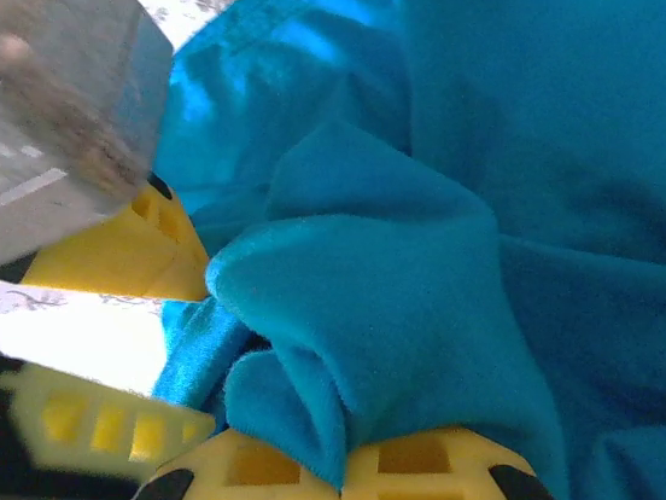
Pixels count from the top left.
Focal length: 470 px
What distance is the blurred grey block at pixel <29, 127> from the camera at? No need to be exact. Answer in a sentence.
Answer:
The z-distance from the camera to the blurred grey block at pixel <29, 127> is 6 cm.
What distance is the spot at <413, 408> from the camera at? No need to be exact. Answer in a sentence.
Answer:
The z-distance from the camera to the spot at <413, 408> is 8 cm.
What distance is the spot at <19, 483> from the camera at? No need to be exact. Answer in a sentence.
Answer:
The z-distance from the camera to the spot at <19, 483> is 9 cm.
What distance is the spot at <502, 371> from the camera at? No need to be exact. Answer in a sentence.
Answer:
The z-distance from the camera to the spot at <502, 371> is 9 cm.
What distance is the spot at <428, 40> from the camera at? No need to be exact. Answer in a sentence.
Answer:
The z-distance from the camera to the spot at <428, 40> is 24 cm.
